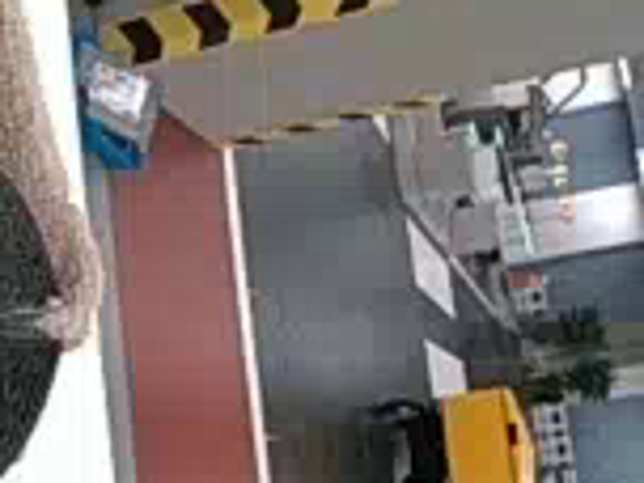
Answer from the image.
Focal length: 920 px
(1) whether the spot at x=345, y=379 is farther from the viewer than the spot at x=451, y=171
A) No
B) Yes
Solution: A
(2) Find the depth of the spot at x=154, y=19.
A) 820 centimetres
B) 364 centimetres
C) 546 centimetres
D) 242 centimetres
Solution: D
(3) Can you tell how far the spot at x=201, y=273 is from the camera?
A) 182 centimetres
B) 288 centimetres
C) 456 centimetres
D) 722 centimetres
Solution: B
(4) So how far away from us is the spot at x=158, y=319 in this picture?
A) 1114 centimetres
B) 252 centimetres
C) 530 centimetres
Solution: B
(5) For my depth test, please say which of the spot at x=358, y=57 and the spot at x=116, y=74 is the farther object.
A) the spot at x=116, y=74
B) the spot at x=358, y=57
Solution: B
